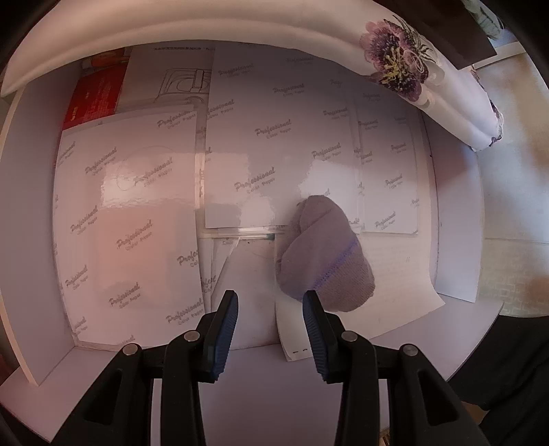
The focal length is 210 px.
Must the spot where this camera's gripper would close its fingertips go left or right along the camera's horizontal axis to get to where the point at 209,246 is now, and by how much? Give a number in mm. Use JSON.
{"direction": "left", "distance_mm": 44}

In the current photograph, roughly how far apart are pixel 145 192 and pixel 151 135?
45mm

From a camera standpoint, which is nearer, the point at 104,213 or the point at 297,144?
the point at 104,213

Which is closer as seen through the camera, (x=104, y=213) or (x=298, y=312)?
(x=104, y=213)

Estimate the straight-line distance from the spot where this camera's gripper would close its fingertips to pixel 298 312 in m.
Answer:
0.053

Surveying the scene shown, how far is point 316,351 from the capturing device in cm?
8.1

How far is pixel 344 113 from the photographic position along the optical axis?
0.589 feet

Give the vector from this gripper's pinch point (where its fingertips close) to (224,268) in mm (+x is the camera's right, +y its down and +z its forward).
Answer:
(-34, -12, 22)

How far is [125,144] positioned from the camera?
0.121 meters

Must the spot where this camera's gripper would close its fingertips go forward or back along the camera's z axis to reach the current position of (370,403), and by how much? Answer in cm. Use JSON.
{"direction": "back", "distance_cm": 8.8}

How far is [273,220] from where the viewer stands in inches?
6.36

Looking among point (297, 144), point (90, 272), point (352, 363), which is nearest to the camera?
point (352, 363)

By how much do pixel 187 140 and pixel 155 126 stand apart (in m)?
0.030

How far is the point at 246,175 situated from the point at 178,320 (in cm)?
12.0

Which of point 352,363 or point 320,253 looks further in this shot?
point 320,253

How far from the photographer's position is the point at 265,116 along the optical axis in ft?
0.511

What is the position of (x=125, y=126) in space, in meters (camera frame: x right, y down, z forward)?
(-0.114, -0.087, 0.120)

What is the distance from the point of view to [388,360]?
0.066 meters

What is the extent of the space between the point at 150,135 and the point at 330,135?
0.154m

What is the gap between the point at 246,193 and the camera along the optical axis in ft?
0.505

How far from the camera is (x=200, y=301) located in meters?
0.146

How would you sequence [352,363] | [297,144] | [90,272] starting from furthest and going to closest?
1. [297,144]
2. [90,272]
3. [352,363]

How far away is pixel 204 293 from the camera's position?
0.148 metres

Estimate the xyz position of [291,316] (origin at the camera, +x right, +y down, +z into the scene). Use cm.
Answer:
(1.6, 6.5, 16.8)

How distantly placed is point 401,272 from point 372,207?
0.089 meters

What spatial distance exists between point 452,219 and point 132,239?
0.373m

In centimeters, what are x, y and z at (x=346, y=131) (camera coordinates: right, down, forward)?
(7.3, -10.4, 18.1)
